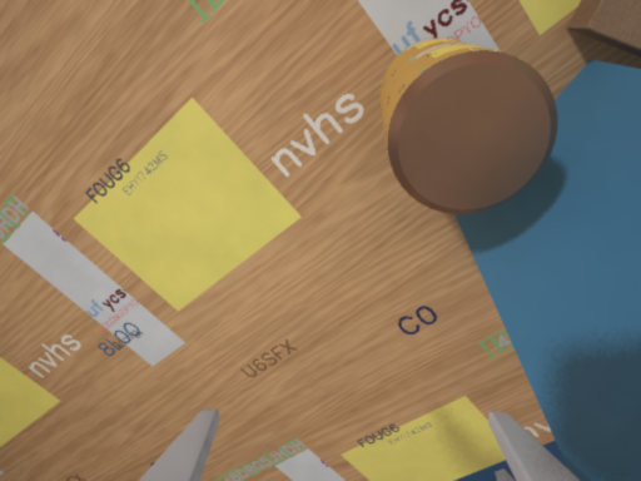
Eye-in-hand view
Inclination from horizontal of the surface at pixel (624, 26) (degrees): 0
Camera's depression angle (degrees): 62
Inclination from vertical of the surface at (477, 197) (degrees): 90
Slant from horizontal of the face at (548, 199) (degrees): 90
